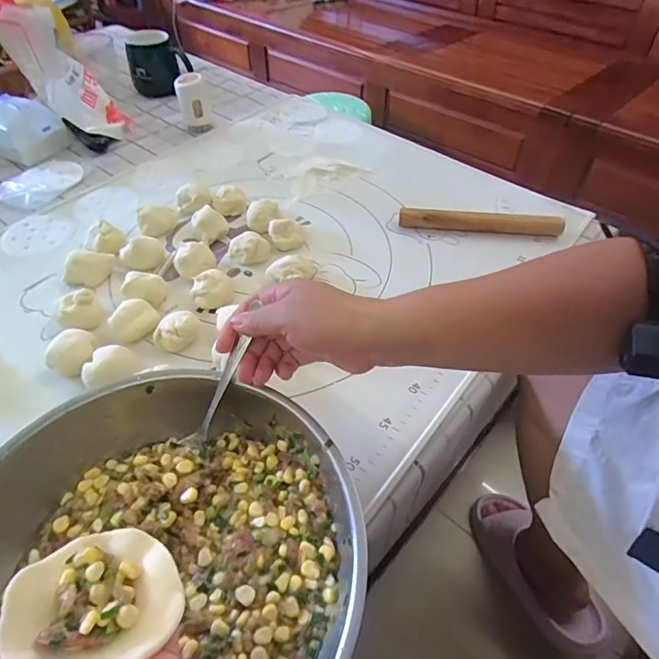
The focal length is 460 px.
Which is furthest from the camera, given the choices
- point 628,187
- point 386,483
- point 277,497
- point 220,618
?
point 628,187

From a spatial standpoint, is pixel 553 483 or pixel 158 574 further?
pixel 553 483

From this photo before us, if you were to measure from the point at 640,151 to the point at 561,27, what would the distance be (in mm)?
682

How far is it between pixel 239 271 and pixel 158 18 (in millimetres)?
2141

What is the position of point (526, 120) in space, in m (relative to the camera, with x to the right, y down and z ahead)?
(0.498, -0.527, 1.159)

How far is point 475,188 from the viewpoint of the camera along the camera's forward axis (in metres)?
0.72

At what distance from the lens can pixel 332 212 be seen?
651 mm

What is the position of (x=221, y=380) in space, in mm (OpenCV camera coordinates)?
(-85, 40, 364)

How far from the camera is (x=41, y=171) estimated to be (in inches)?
27.94

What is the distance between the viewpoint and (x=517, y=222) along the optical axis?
0.60 m

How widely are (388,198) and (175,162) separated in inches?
13.52

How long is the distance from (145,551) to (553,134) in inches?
49.12

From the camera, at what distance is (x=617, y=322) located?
0.956ft

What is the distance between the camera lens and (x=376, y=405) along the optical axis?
43.9 cm

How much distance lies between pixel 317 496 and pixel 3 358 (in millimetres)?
368

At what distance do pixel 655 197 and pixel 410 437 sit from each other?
1.08m

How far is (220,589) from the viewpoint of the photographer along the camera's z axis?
0.30 meters

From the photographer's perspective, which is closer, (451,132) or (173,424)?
(173,424)

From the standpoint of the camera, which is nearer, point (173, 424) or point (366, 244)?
point (173, 424)

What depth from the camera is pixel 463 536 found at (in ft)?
2.64

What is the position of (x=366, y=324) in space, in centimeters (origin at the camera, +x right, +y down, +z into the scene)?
(2.5, -0.3, 31.0)

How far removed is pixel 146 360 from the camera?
473 millimetres

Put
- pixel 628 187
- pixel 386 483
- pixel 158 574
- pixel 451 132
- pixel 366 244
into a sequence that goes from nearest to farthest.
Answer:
pixel 158 574 < pixel 386 483 < pixel 366 244 < pixel 628 187 < pixel 451 132
